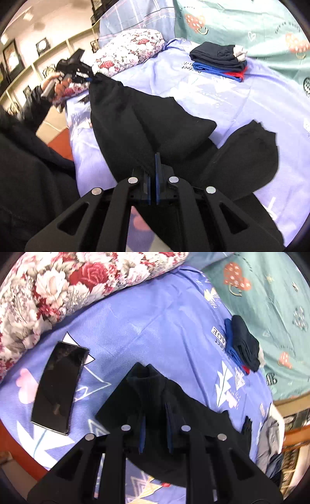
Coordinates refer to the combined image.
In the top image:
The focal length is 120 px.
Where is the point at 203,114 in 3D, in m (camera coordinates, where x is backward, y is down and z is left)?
(-0.301, -0.033, -0.133)

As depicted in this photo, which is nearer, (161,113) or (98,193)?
(98,193)

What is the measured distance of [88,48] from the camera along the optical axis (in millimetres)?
1689

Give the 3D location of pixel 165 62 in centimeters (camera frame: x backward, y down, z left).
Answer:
(-55.5, -33.1, -6.1)

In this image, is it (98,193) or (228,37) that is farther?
(228,37)

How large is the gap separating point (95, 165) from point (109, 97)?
0.640ft

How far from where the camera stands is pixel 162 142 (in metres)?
0.235

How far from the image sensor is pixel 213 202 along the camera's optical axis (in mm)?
52

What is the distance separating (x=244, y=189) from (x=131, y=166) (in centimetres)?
21.3

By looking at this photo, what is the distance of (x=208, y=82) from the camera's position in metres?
0.383

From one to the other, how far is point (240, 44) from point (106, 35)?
146.3 centimetres

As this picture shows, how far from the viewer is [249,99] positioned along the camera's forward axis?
0.931ft

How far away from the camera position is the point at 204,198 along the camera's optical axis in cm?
6.0

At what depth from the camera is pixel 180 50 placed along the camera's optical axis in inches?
23.39

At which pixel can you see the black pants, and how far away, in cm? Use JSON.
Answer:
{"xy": [136, 116], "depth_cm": 27.4}

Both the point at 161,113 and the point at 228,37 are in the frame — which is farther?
the point at 228,37

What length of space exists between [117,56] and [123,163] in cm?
61.9

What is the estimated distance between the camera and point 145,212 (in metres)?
0.151
